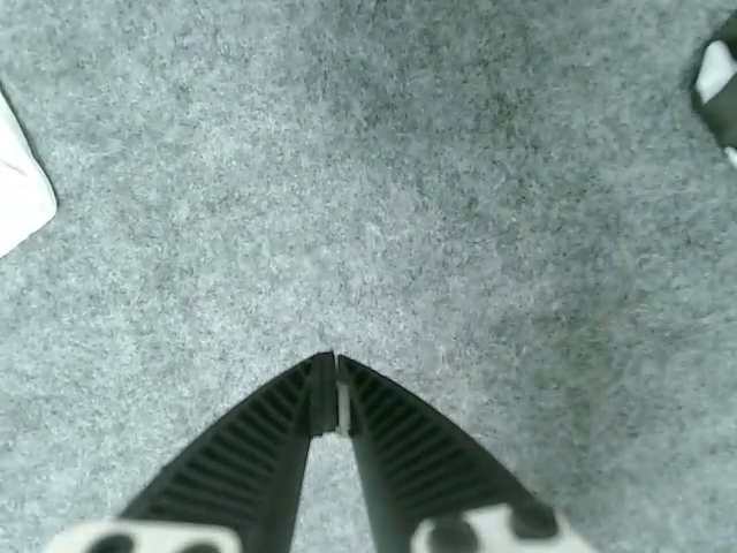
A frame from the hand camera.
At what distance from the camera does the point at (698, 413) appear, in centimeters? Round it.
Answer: 22 centimeters.
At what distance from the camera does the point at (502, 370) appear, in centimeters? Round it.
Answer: 21 centimeters.
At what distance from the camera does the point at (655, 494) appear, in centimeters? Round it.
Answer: 25 centimeters.
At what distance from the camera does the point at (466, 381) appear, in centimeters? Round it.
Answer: 21 centimeters.
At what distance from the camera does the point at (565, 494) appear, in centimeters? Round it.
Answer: 25 centimeters.
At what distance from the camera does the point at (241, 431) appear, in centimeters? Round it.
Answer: 10 centimeters.
